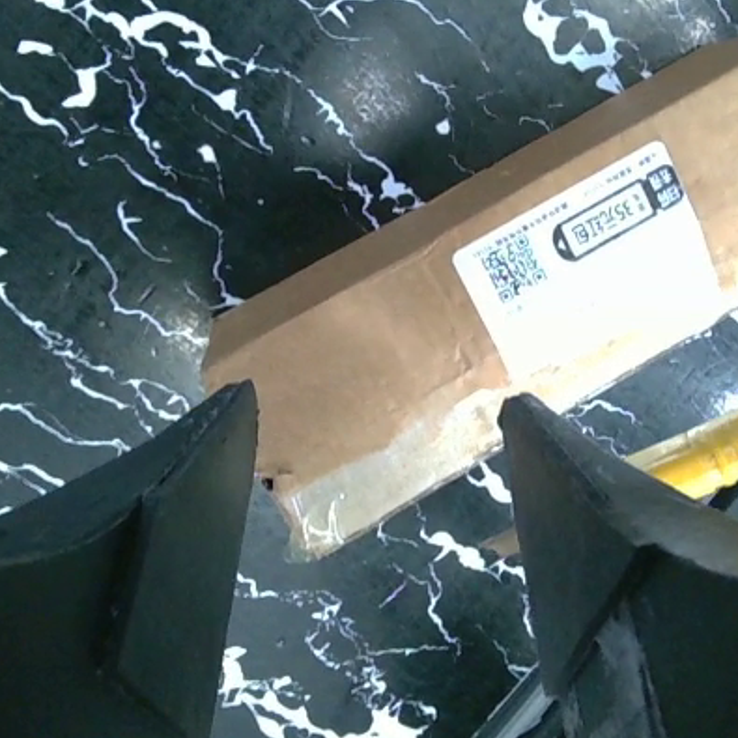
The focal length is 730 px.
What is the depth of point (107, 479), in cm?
9.1
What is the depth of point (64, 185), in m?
0.26
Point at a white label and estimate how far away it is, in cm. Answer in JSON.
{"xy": [610, 253], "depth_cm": 22.7}
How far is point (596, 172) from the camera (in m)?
0.22
